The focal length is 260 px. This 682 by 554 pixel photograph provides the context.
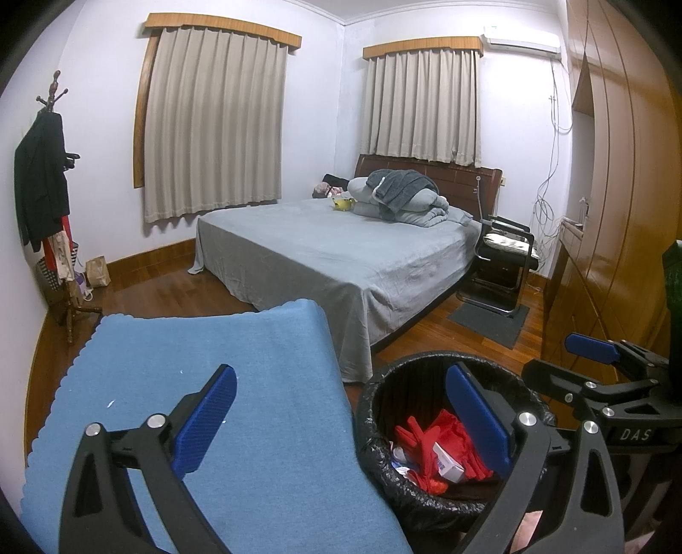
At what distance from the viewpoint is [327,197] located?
3032 millimetres

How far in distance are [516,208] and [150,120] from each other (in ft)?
10.881

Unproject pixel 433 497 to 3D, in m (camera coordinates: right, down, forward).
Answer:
(0.117, 0.257, 0.234)

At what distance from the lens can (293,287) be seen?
45.83 inches

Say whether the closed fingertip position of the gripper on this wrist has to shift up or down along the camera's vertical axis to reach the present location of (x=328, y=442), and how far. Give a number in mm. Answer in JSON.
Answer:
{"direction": "down", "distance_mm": 170}

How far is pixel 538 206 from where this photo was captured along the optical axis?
5.739 ft

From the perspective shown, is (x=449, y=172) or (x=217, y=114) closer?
(x=217, y=114)

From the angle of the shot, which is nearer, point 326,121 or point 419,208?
point 419,208

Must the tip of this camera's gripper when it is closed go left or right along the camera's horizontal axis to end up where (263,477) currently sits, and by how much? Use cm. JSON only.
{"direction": "left", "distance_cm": 9.3}

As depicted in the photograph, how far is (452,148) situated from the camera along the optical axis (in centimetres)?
211.7

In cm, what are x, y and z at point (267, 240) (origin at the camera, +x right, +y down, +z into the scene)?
(-37.2, -25.7, 128.9)

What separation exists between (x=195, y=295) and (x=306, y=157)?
2.138m

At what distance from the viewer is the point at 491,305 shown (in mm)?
1622

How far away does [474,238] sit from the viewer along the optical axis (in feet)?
6.101

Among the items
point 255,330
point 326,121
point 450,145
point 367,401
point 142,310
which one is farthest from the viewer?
point 326,121

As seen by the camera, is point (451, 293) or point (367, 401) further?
point (451, 293)

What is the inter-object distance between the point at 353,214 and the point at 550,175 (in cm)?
186.0

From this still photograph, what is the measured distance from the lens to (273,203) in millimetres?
2766

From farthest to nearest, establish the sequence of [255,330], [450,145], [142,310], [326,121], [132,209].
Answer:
[326,121] > [450,145] > [132,209] > [142,310] > [255,330]

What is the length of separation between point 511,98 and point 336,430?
2.817 metres

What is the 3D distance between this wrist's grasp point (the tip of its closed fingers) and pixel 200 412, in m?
0.073

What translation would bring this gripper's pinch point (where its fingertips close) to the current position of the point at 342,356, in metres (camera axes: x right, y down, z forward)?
(0.012, 0.236, 0.919)

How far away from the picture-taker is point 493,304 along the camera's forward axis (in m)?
1.633

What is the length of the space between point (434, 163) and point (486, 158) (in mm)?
552

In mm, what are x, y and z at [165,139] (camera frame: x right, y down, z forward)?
(-1498, -1289, 1587)

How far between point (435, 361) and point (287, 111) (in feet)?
9.737

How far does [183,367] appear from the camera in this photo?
0.397 meters
